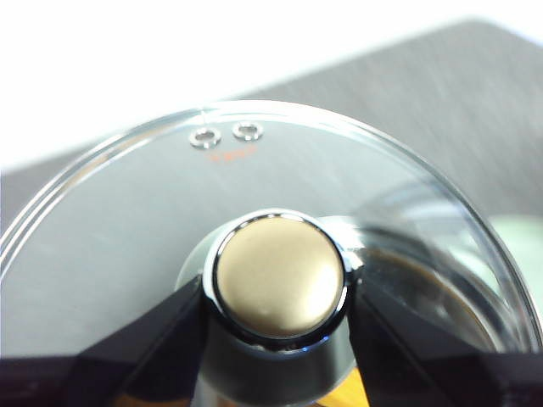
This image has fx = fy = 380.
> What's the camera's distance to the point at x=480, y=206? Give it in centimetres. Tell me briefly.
The distance between the lens and the point at x=480, y=206 is 53 cm.
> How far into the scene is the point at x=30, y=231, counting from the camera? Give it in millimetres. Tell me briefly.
From the viewpoint of this photo, the point at x=30, y=231 is 208 mm away.
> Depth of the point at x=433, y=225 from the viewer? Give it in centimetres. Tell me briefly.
The estimated depth of the point at x=433, y=225 from the camera is 22 cm.
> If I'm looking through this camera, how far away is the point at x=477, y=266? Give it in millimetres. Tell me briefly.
Measured from the camera, the point at x=477, y=266 is 186 mm away.
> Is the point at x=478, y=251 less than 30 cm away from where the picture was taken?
yes
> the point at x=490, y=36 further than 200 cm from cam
no
